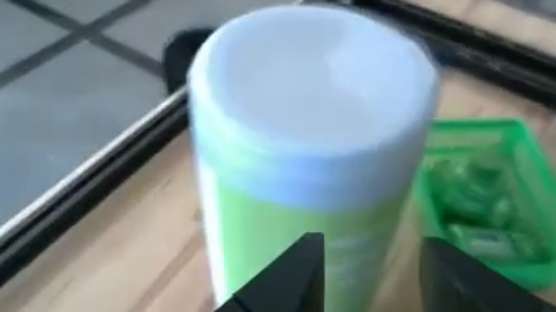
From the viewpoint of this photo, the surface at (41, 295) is thirty-seven centimetres away.
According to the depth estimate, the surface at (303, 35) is twenty-three centimetres from the camera.
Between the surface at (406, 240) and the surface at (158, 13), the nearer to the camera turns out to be the surface at (406, 240).
